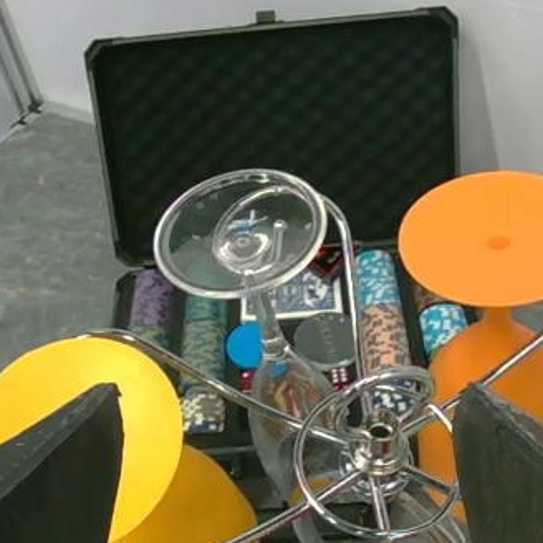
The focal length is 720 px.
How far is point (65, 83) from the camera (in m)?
0.98
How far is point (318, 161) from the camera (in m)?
0.67
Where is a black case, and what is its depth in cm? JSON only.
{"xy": [315, 98], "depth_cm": 65.0}
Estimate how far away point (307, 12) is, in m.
0.72
